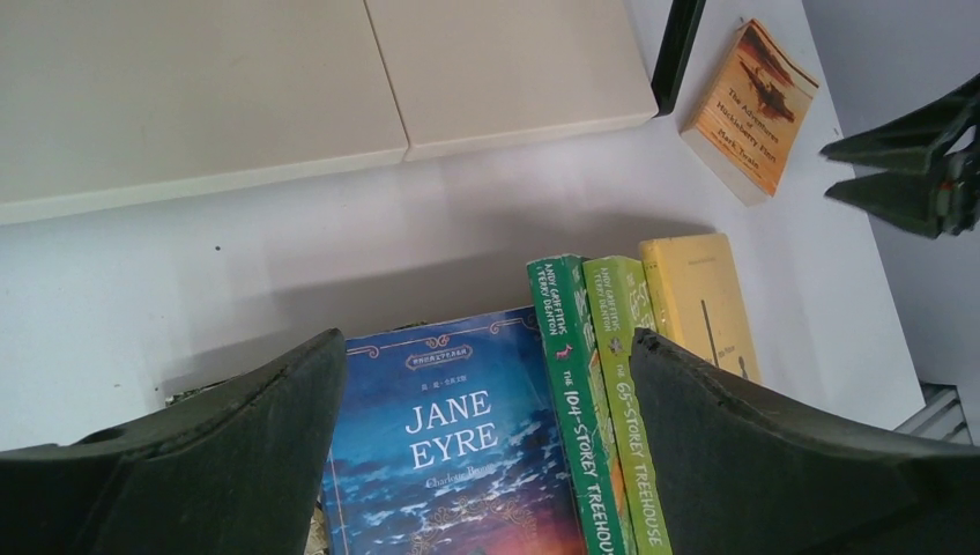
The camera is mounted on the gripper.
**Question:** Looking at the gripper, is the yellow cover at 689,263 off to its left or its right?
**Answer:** That's right.

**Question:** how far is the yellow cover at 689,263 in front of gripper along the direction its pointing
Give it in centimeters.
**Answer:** 17.8 cm along the approach axis.

